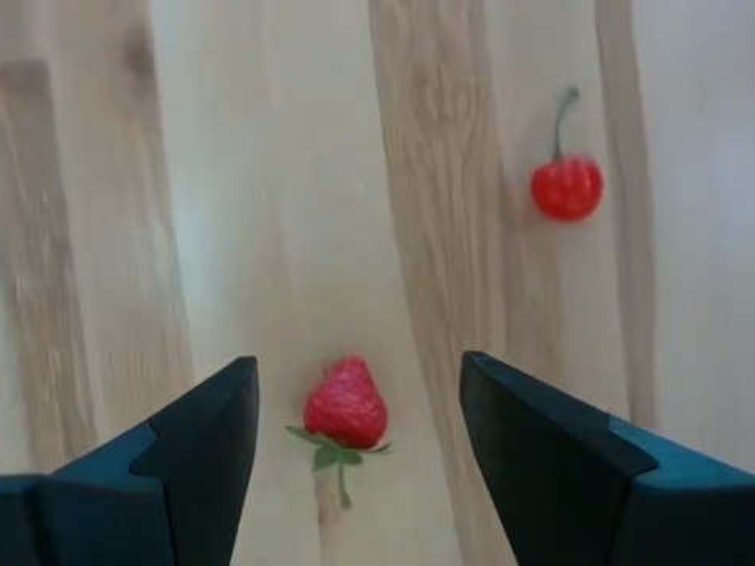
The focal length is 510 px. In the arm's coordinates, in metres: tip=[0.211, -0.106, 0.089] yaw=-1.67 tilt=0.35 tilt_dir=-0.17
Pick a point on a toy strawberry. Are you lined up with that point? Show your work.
Toy strawberry: pixel (345, 404)
Spot straight below the gripper: (329, 335)
Error right in the image ≈ 0.006 m
Error up in the image ≈ -0.026 m
Image right, in the arm's axes = (cos(yaw), sin(yaw)) = (cos(-1.67), sin(-1.67)) = (-0.099, -0.995)
Image up, in the arm's axes = (-sin(yaw), cos(yaw)) = (0.995, -0.099)
Move = error right × image right + error up × image up = 0.006 × (-0.099, -0.995) + (-0.026) × (0.995, -0.099) = (-0.026, -0.003) m
Goal = tip + move = (0.211, -0.106) + (-0.026, -0.003) = (0.185, -0.109) m
Length of the move = √((-0.026)² + (-0.003)²) = 0.026 m
Lined up (within 0.02 m)? 0.026 ≥ 0.02, so no
